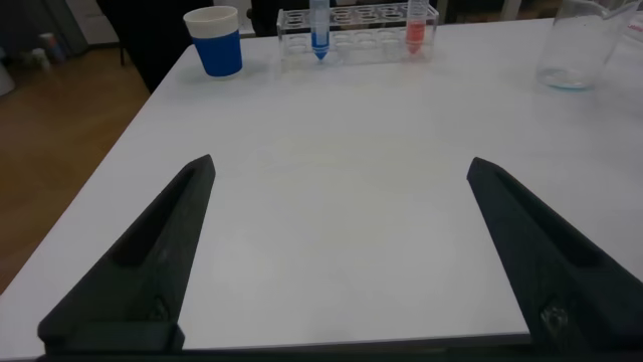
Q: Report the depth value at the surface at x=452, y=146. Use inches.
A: 13.9
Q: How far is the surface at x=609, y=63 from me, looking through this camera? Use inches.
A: 18.7
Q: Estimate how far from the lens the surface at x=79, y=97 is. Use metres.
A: 2.097
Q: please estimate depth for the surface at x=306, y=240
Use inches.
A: 10.6
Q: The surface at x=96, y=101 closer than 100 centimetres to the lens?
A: Nope
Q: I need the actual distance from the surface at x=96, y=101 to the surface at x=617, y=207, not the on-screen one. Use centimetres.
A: 247.6
